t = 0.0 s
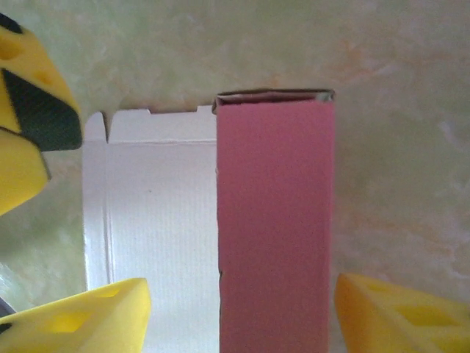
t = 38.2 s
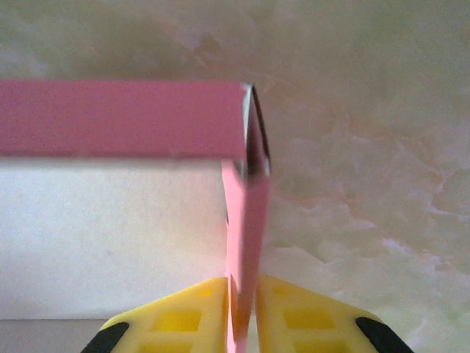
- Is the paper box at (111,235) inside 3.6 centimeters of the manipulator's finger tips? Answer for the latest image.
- no
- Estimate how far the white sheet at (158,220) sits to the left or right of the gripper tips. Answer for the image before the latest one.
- 6.5 centimeters left
